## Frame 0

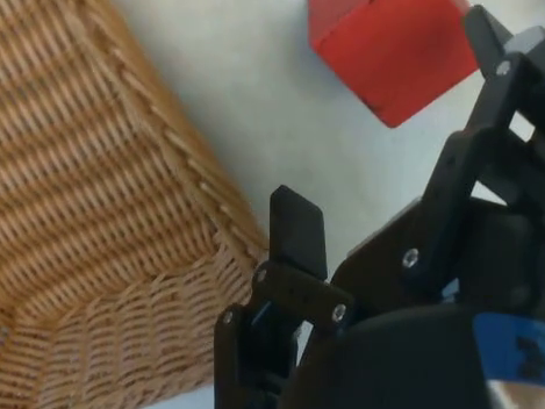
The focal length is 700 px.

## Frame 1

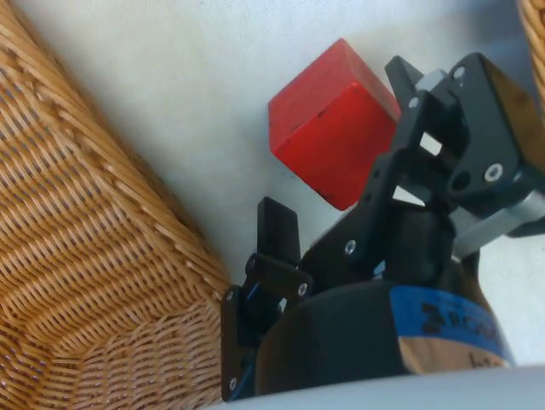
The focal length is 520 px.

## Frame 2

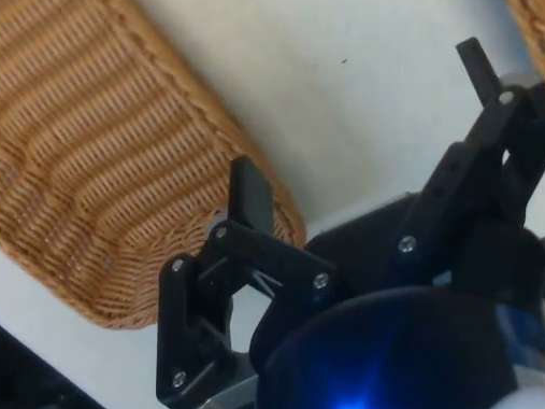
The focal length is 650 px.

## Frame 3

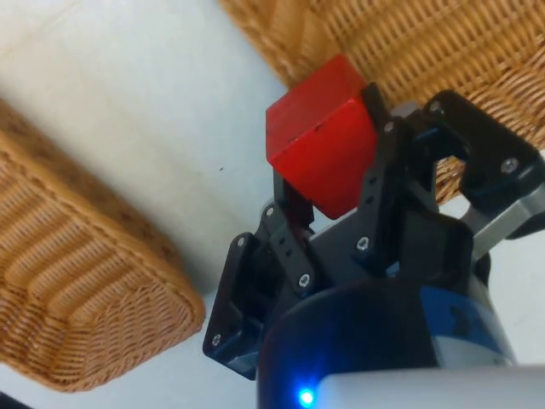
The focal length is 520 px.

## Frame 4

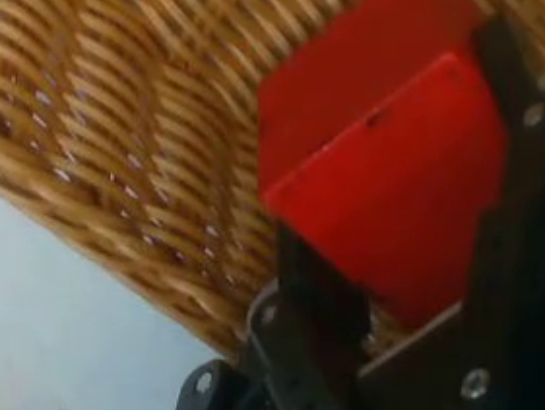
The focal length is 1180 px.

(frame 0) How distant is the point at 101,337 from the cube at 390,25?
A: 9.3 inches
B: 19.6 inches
A: 9.3 inches
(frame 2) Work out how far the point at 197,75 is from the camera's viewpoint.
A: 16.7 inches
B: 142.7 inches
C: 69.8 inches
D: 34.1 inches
A: 16.7 inches
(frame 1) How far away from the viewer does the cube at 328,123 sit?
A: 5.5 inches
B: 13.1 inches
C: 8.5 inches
C: 8.5 inches
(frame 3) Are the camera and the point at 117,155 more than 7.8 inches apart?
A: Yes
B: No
A: Yes
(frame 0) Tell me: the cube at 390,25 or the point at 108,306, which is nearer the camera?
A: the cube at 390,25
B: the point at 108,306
A: the cube at 390,25
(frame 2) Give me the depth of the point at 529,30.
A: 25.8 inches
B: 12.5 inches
B: 12.5 inches
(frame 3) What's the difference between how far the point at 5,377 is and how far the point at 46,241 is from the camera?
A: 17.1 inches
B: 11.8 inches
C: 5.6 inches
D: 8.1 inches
C: 5.6 inches
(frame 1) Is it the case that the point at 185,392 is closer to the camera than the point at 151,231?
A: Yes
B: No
B: No
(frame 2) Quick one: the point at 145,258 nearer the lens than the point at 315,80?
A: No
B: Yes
A: No
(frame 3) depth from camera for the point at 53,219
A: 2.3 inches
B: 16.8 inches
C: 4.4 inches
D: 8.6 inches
B: 16.8 inches
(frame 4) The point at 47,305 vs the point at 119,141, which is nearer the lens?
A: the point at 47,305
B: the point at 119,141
B: the point at 119,141
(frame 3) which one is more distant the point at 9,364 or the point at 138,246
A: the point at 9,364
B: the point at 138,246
A: the point at 9,364
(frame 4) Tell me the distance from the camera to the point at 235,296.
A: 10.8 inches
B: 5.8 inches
A: 10.8 inches
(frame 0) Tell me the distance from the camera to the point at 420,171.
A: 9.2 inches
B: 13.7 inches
B: 13.7 inches
